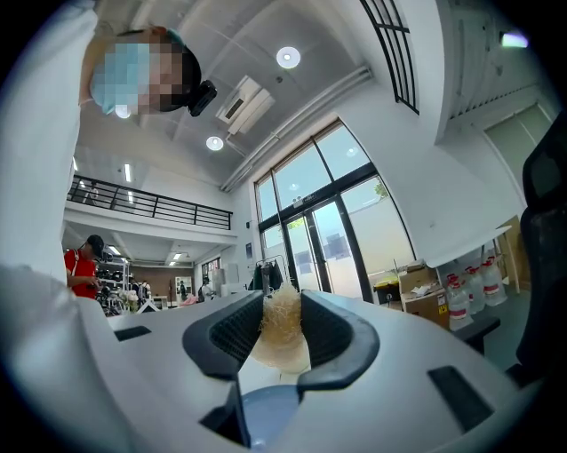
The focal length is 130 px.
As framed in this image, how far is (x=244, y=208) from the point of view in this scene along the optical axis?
14.251ft

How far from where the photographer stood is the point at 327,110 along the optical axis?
9.110 ft

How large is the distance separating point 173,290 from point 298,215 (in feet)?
24.043

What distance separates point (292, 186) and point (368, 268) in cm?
268.7

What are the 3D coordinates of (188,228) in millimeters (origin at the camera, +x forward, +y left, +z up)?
(3337, 2682, -73)

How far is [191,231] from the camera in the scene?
3381 mm

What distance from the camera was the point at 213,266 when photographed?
17.855ft

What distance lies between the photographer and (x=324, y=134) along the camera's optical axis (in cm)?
311.4

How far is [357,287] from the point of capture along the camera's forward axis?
2.165 m

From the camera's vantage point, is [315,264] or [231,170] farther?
[231,170]

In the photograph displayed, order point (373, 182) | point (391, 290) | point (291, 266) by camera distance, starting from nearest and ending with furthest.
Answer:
point (391, 290) < point (373, 182) < point (291, 266)

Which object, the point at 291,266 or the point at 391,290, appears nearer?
the point at 391,290

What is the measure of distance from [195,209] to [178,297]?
5219 mm

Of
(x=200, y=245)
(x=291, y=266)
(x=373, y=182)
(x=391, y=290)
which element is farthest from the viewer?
(x=200, y=245)

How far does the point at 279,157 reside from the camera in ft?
12.677

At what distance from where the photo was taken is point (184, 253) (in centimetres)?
457.5

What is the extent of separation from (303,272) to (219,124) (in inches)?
200.38

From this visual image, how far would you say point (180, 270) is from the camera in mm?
6048

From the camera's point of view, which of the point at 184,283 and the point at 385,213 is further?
the point at 184,283

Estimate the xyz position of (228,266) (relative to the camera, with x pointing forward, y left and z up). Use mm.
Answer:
(4017, 1741, -1299)

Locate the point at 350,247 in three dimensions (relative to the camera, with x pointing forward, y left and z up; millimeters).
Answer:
(2378, -1269, -398)

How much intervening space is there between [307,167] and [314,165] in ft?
0.616

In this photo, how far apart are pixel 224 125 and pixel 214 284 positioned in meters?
5.281
